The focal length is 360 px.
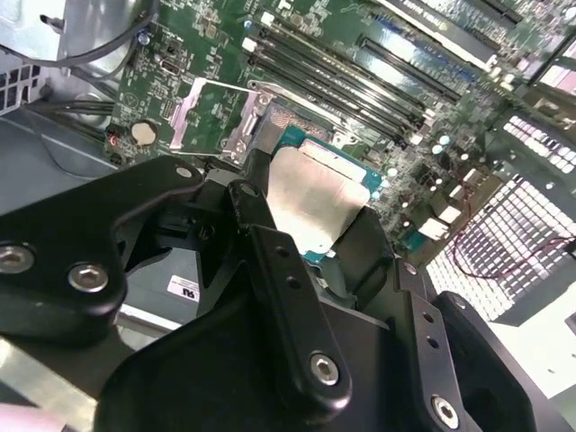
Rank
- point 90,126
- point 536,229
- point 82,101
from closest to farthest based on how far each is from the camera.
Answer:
point 536,229 → point 82,101 → point 90,126

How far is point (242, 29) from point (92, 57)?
10.6 cm

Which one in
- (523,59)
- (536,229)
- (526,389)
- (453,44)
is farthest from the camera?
(523,59)

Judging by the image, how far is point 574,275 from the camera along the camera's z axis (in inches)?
7.57

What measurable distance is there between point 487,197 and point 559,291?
0.114 m

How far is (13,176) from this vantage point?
25.6 cm

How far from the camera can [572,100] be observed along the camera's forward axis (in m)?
0.233

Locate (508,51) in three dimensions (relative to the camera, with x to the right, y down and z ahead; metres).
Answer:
(0.166, -0.121, 0.264)

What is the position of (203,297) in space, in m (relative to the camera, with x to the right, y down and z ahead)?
(-0.025, 0.025, 0.106)

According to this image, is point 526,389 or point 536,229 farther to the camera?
point 536,229

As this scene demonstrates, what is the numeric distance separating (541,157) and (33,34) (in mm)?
320

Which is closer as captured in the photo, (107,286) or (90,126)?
(107,286)

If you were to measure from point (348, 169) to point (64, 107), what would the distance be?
0.920 ft

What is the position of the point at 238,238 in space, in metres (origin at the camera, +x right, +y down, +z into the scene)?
(-0.013, 0.007, 0.098)

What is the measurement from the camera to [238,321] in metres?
0.075

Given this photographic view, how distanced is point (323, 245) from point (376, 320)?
0.069m

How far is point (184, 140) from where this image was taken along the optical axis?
312mm

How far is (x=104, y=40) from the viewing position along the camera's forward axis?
0.282 metres

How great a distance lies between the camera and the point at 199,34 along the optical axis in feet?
0.875

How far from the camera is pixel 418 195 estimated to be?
13.21 inches

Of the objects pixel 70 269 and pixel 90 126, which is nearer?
pixel 70 269

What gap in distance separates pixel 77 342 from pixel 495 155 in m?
0.329

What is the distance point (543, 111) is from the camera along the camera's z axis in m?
0.235
